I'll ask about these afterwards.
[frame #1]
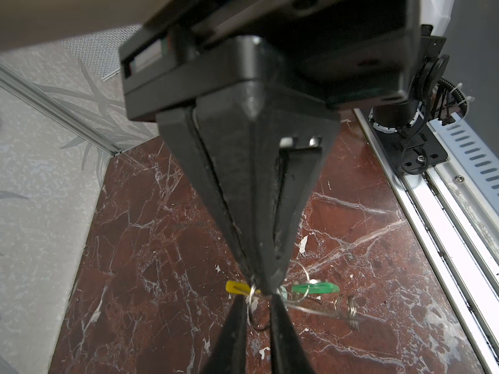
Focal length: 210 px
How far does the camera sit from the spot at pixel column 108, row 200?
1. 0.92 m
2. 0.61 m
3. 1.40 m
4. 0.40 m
2
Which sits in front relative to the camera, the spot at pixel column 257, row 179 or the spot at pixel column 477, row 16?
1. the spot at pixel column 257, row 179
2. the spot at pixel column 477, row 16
1
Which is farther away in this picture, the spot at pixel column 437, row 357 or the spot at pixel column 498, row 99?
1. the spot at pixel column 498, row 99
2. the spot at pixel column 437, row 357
1
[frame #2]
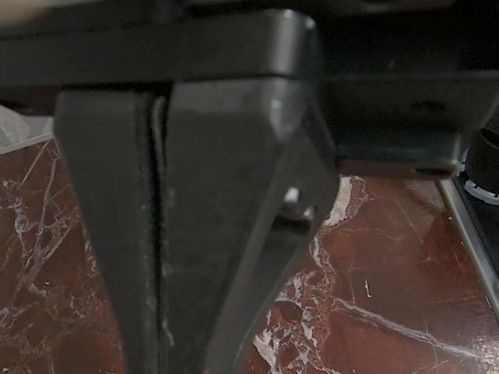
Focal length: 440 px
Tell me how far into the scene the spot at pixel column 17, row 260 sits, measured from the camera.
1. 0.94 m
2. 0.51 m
2
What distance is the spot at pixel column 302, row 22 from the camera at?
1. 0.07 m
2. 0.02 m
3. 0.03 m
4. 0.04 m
1
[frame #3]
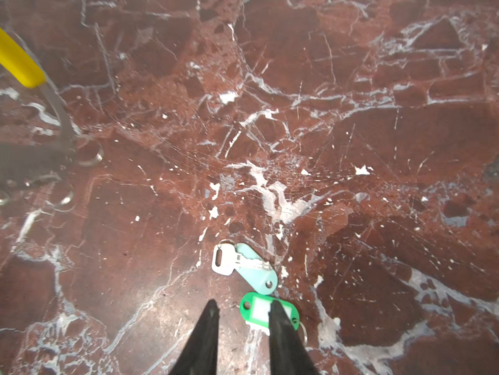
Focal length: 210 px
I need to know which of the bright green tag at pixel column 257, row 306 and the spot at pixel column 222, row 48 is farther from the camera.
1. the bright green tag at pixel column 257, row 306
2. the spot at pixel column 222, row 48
2
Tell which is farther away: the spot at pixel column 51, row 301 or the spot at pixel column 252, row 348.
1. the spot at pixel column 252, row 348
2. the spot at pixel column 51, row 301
2
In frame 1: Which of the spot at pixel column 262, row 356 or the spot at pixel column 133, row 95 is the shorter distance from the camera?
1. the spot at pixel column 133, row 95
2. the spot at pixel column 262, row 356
1
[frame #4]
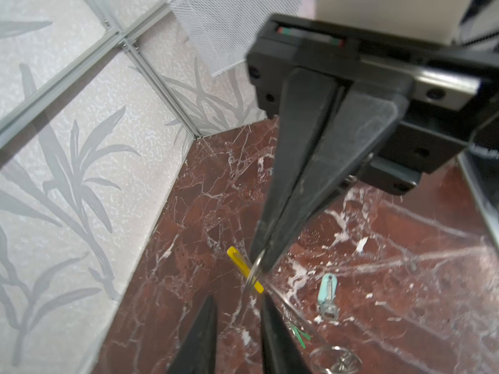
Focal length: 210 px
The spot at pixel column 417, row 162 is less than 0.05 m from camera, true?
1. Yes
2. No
2
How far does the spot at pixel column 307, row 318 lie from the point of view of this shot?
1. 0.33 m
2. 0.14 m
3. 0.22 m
1
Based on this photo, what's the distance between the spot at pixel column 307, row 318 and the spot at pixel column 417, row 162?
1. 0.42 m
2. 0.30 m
2
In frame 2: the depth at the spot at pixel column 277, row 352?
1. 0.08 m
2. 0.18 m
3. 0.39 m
3
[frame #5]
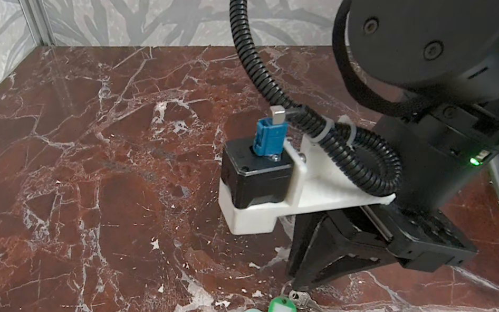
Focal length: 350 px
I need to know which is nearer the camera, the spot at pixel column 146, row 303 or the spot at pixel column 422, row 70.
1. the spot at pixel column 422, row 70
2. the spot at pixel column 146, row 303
1
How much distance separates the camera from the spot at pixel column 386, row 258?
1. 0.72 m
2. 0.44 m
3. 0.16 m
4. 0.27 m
4
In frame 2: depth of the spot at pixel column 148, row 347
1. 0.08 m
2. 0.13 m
1
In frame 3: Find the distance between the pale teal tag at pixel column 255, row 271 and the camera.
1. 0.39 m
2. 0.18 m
2
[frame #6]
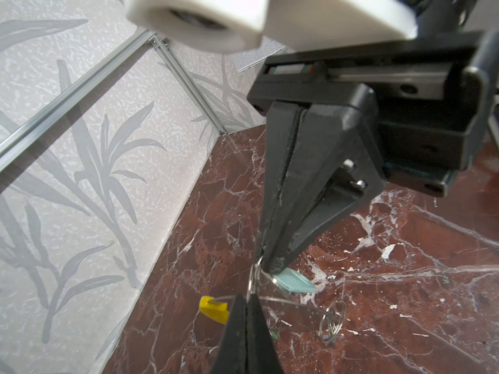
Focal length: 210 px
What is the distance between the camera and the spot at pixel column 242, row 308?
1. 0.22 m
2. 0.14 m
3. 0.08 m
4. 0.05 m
3
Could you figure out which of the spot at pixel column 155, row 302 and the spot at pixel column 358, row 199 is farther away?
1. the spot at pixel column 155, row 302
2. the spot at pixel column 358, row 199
1
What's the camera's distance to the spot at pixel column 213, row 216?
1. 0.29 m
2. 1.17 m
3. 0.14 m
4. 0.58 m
4
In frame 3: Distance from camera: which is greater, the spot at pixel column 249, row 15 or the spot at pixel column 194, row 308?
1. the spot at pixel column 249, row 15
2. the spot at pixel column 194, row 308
1
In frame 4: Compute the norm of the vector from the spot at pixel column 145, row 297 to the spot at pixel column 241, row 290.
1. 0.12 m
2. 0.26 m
2
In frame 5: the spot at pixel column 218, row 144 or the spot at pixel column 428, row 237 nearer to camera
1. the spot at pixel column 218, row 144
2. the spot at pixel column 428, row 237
2
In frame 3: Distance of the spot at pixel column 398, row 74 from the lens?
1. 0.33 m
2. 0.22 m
2
